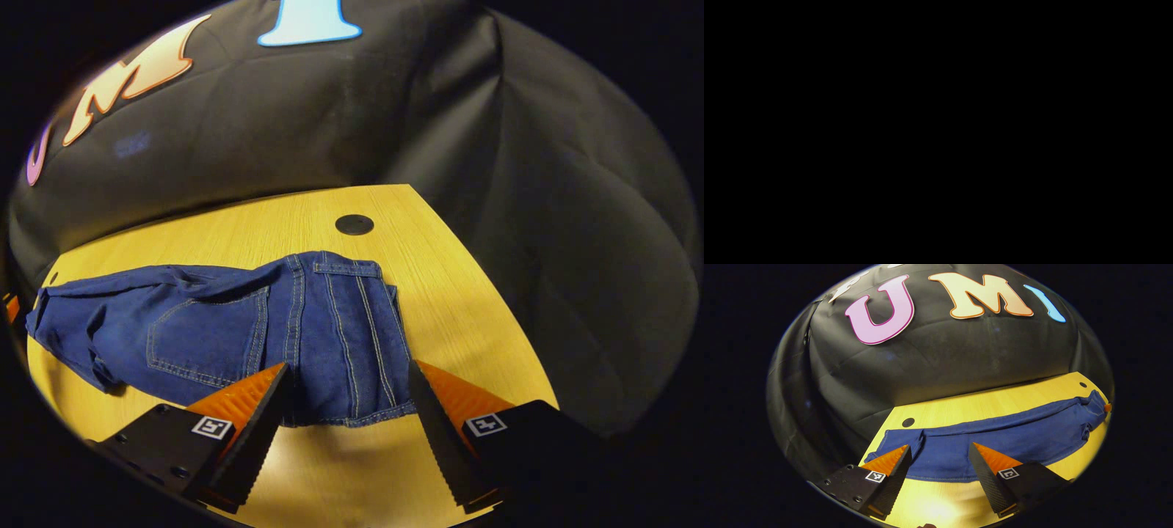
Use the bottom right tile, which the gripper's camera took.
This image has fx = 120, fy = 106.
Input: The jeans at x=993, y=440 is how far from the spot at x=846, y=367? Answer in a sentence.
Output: The distance from the spot at x=846, y=367 to the jeans at x=993, y=440 is 64.7 centimetres.
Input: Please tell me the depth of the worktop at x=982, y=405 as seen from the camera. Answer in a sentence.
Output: Seen from the camera, the worktop at x=982, y=405 lies at a depth of 38.4 centimetres.
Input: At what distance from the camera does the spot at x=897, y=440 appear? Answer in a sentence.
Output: The range from the camera to the spot at x=897, y=440 is 35.2 centimetres.
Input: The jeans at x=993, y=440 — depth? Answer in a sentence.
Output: Relative to the camera, the jeans at x=993, y=440 sits at a depth of 24.8 centimetres.
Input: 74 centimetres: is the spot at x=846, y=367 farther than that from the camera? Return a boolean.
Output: False
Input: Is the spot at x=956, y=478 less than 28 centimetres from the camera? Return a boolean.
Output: True
